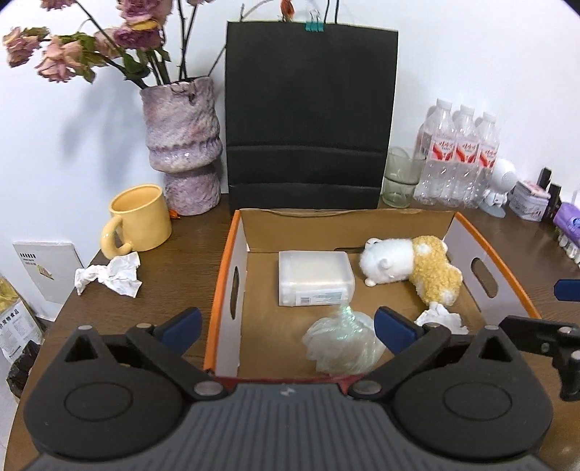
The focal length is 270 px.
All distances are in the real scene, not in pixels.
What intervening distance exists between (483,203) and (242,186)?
1.838ft

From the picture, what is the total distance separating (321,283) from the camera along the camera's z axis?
29.2 cm

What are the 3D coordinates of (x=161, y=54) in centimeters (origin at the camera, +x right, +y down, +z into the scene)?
(-17.8, -26.3, 27.9)

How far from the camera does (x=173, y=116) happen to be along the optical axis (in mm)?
354

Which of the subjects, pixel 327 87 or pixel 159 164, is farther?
pixel 159 164

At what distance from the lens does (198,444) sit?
0.040 metres

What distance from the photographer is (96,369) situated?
0.181 feet

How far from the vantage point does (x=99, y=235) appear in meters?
0.636

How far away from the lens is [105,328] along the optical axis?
27.1 cm

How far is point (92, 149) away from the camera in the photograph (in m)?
0.491

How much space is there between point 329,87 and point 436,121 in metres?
0.249

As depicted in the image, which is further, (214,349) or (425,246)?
(425,246)

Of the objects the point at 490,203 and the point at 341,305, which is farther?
the point at 490,203

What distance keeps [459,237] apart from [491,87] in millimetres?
391

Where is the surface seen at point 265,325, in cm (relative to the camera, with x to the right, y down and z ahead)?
(-2.6, 9.1, 29.0)

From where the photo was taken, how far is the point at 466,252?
33.6 cm

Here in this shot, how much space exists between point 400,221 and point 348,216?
0.264ft
